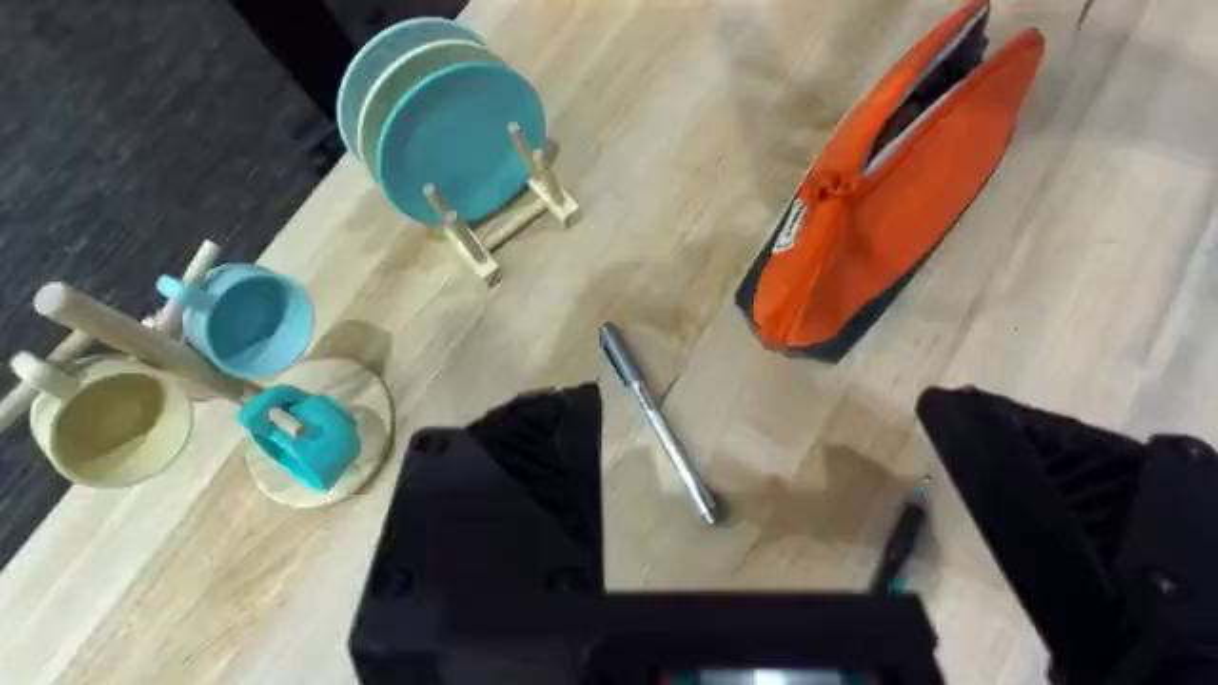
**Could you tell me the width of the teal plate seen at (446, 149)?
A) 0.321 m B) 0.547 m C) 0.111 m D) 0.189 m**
C

